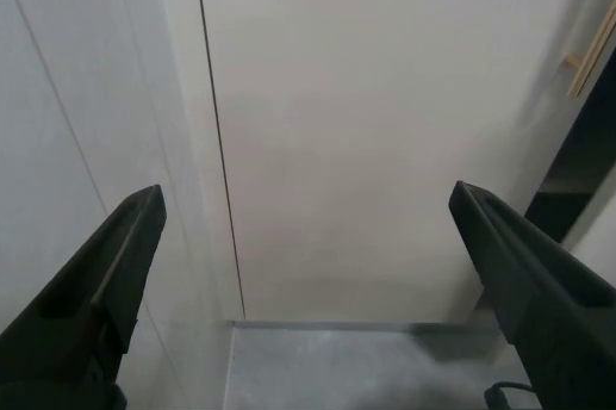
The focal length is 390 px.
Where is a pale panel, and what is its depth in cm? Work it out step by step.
Position in the image: (378, 150)
Edges: (225, 159), (553, 159)
Size in pixels = 553 - 225 = 328 px
Physical size ≈ 39.0 cm
Distance from the camera = focal length · physical size / size in pixels = 390 · 39.0 / 328 = 46.4 cm
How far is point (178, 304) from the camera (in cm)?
39.4
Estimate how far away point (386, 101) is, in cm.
40.4
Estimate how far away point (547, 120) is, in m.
0.420
